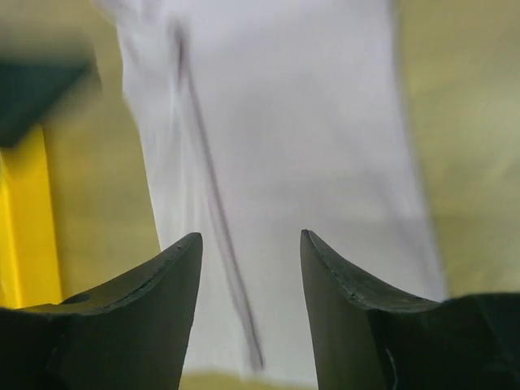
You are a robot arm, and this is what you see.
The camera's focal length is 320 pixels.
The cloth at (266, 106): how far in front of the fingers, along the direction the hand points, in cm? Looks like 15.7cm.
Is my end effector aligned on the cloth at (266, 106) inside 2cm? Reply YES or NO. NO.
